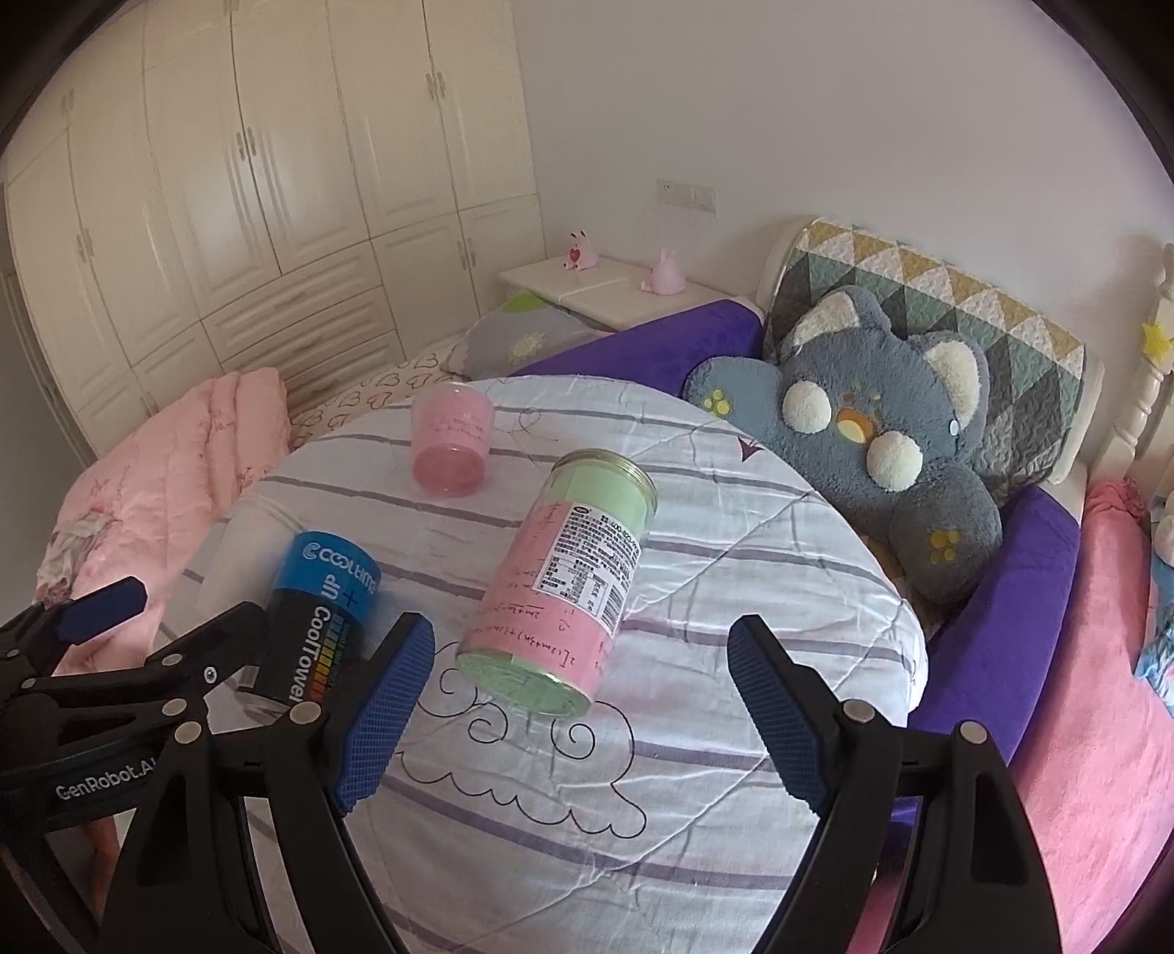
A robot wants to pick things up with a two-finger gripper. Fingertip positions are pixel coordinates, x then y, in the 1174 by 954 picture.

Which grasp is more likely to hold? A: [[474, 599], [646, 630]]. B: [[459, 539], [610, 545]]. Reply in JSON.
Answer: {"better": "A", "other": "finger_hits_object"}

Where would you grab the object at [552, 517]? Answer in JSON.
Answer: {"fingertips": [[492, 569], [657, 580]]}

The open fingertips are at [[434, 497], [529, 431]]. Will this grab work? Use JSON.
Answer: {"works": false, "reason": "slips"}

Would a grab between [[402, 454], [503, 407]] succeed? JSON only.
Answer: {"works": true}

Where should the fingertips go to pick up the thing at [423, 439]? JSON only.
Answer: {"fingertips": [[409, 427], [495, 447]]}

